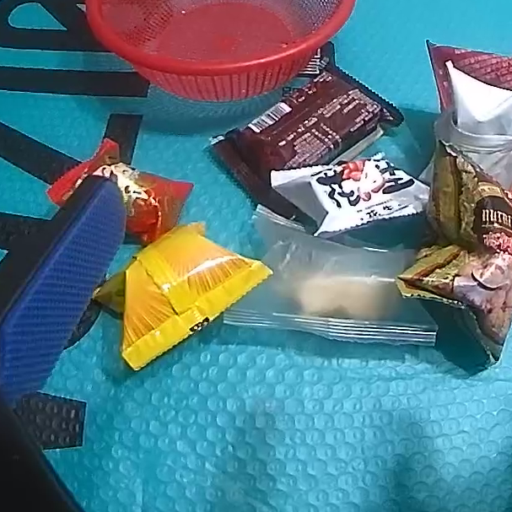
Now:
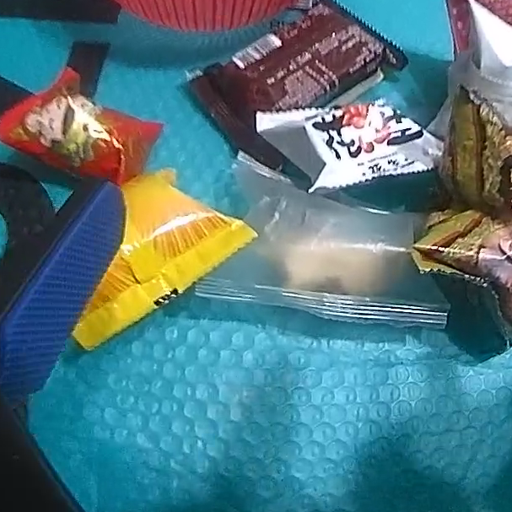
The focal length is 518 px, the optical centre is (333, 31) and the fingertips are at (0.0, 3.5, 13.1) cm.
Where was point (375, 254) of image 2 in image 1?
[371, 285]
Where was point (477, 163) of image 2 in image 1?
[455, 206]
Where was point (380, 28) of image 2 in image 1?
[379, 89]
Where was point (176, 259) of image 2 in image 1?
[207, 294]
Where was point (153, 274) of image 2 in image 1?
[189, 307]
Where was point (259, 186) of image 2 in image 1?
[275, 233]
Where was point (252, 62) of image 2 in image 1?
[266, 127]
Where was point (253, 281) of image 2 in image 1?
[271, 309]
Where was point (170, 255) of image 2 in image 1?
[202, 290]
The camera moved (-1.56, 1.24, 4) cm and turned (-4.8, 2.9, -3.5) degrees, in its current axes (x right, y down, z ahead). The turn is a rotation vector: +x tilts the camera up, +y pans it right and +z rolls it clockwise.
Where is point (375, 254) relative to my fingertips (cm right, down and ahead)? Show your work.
In image 1: (371, 285)
Lens distortion: significant, but it mostly cancels in the depth
Corrected for the turn = (371, 285) rotated by (4.8, -2.9, 3.5) degrees = (330, 234)
Parallax in x = 330 − 375 = -45 px
Pixels from centre = 330 − 333 = -3 px
Depth = (focal length × move right − pixels from centre × move ahead) ÷ parallax = (518 × (-1.56) − (-3) × 4) ÷ (-45) = (-808.08 − (-12)) ÷ (-45) = -796.08 ÷ (-45) = 17.7 cm
Right of the camera ≈ 1.5 cm
Down from the camera ≈ 8.2 cm
Offset = (right, down, depth) − fingertips = (1.5, 8.2, 17.7) − (0.0, 3.5, 13.1) = (1.5, 4.7, 4.6) cm
Between the fingers? no
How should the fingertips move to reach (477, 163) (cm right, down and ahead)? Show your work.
In image 1: (455, 206)
Lens distortion: significant, but it mostly cancels in the depth
Corrected for the turn = (455, 206) rotated by (4.8, -2.9, 3.5) degrees = (416, 163)
Parallax in x = 416 − 477 = -61 px
Pixels from centre = 416 − 333 = 83 px
Depth = (focal length × move right − pixels from centre × move ahead) ÷ parallax = (518 × (-1.56) − 83 × 4) ÷ (-61) = (-808.08 − 332) ÷ (-61) = -1140.08 ÷ (-61) = 18.7 cm
Right of the camera ≈ 5.5 cm
Down from the camera ≈ 5.0 cm
Offset = (right, down, depth) − fingertips = (5.5, 5.0, 18.7) − (0.0, 3.5, 13.1) = (5.5, 1.5, 5.6) cm
Between the fingers? no
